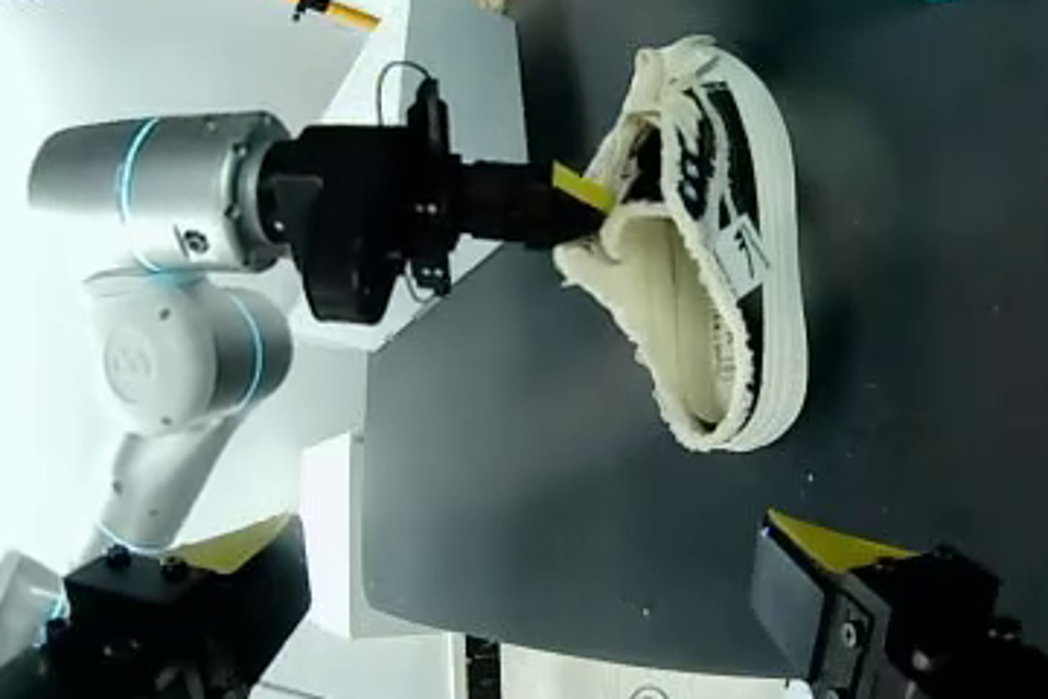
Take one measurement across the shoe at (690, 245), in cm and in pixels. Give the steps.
Physical span ≈ 13.4 cm
Edges: (556, 255), (794, 239)
Span in the image = √((794 − 556)² + (255 − 239)²) = 239 px
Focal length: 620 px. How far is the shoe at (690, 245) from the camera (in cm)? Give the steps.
Distance = focal length × physical span / span in the image = 620 × 13.4 / 239 = 34.8 cm
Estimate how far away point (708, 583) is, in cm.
32.5
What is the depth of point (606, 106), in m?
0.499
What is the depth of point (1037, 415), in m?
0.196
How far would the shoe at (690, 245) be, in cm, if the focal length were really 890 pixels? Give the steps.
Distance = focal length × physical span / span in the image = 890 × 13.4 / 239 = 49.9 cm
